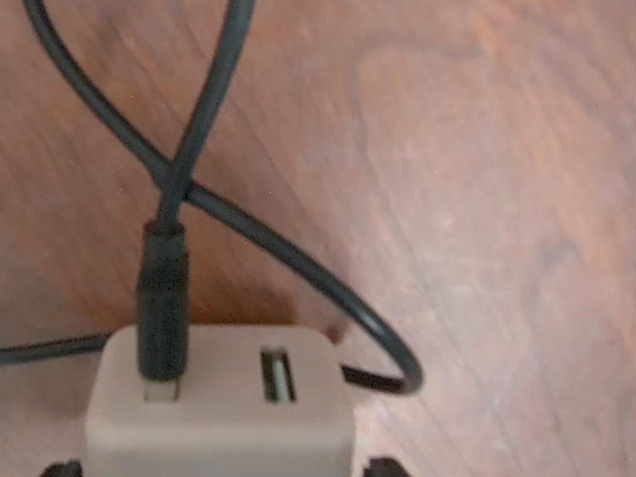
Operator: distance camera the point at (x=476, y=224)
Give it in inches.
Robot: About 4.3 in.
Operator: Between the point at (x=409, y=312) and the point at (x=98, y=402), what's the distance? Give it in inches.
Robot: About 2.4 in.
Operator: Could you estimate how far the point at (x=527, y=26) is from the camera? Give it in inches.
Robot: About 3.8 in.
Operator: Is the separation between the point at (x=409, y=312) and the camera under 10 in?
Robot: Yes.
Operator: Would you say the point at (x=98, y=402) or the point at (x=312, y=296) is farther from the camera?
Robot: The point at (x=312, y=296).
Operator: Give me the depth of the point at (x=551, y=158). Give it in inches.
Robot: About 4.2 in.
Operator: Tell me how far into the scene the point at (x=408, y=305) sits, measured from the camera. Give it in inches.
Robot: About 4.5 in.
